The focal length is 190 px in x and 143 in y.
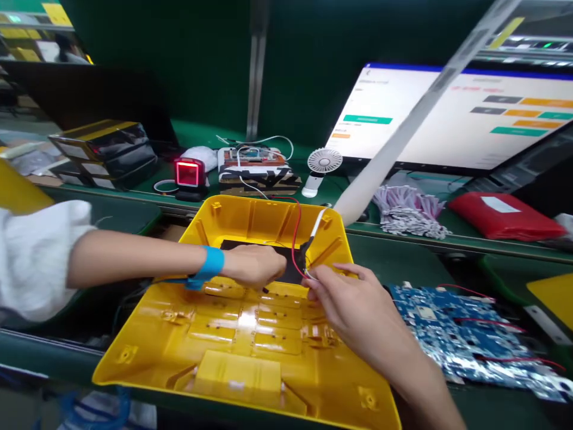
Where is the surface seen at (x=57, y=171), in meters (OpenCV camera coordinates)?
(-0.657, -0.168, 0.429)

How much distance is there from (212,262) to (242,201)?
7.66 inches

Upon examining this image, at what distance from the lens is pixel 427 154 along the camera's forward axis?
683 millimetres

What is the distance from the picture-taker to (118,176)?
45.8 centimetres

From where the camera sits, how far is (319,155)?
53.3cm

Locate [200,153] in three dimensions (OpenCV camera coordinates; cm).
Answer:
(-30.2, -29.1, 61.9)

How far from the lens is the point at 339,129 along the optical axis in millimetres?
572

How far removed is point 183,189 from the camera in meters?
0.527

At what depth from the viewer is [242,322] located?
31.4cm

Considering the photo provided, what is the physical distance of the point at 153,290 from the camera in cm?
32.3

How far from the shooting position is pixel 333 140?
23.50 inches

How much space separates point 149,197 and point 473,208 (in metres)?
0.940

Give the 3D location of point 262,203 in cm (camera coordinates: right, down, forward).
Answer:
(-4.6, -2.7, 34.7)

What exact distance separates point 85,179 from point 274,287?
661 millimetres

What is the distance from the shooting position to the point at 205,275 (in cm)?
17.3
